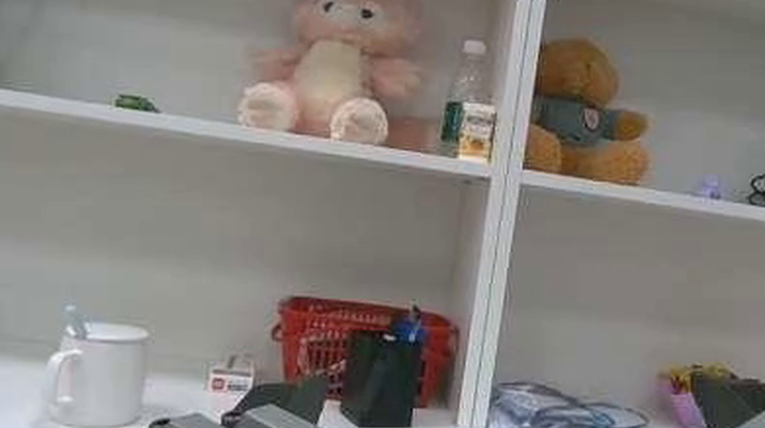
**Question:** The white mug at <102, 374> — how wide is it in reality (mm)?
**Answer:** 102 millimetres

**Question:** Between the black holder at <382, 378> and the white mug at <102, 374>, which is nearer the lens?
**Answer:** The white mug

